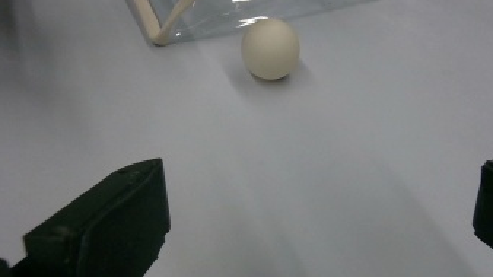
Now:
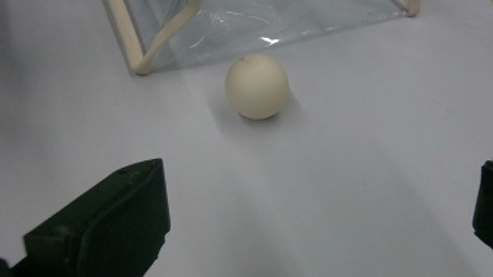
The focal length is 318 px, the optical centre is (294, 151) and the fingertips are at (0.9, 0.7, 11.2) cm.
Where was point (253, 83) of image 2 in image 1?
[268, 43]
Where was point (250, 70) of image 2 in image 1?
[265, 31]
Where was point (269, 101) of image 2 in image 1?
[281, 62]
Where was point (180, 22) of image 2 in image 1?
out of view
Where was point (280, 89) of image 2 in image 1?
[292, 51]
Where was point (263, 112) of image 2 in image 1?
[275, 73]
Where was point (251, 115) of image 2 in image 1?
[265, 76]
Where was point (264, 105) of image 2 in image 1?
[277, 67]
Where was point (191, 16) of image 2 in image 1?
out of view
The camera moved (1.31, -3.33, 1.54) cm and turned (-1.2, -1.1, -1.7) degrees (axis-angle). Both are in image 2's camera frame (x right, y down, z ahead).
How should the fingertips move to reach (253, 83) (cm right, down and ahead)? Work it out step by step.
Same point in image 1: (268, 43)
Lens distortion: small
With the camera's turn undone = (268, 43) rotated by (1.2, 1.1, 1.7) degrees = (277, 35)
Shift in y = 35 - 83 = -48 px
Pixels from centre = 35 - 151 = -116 px
Depth = (focal length * move down - pixels from centre * move ahead) / shift = (318 * (-3.33) - (-116) * 1.54) / (-48) = (-1058.94 - (-178.64)) / (-48) = -880.3 / (-48) = 18.3 cm
Right of the camera = (x - centre x) * depth / focal length = (253 - 294) * 18.3 / 318 = -2.4 cm
Down from the camera = (y - centre y) * depth / focal length = (83 - 151) * 18.3 / 318 = -3.9 cm
From the fingertips = (right, down, depth) - fingertips = (-2.4, -3.9, 18.3) - (0.9, 0.7, 11.2) = (-3.3, -4.6, 7.1) cm
Between the fingers? no
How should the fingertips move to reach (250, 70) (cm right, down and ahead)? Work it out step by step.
Same point in image 1: (265, 31)
Lens distortion: small
With the camera's turn undone = (265, 31) rotated by (1.2, 1.1, 1.7) degrees = (275, 23)
Shift in y = 23 - 70 = -47 px
Pixels from centre = 23 - 151 = -128 px
Depth = (focal length * move down - pixels from centre * move ahead) / shift = (318 * (-3.33) - (-128) * 1.54) / (-47) = (-1058.94 - (-197.12)) / (-47) = -861.82 / (-47) = 18.3 cm
Right of the camera = (x - centre x) * depth / focal length = (250 - 294) * 18.3 / 318 = -2.5 cm
Down from the camera = (y - centre y) * depth / focal length = (70 - 151) * 18.3 / 318 = -4.7 cm
From the fingertips = (right, down, depth) - fingertips = (-2.5, -4.7, 18.3) - (0.9, 0.7, 11.2) = (-3.4, -5.4, 7.1) cm
Between the fingers? no
